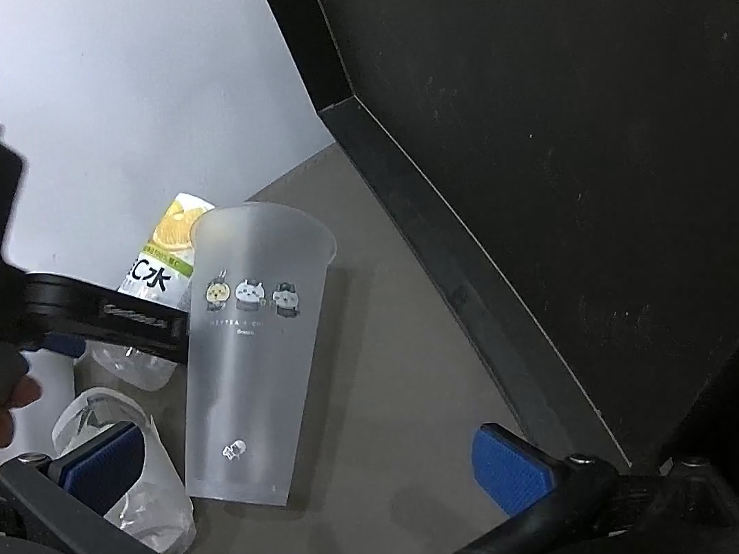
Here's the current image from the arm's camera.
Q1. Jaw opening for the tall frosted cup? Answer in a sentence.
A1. The estimated width of the tall frosted cup is 5.8 cm.

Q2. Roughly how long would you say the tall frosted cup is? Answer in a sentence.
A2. The overall length of the tall frosted cup works out to 14.4 cm.

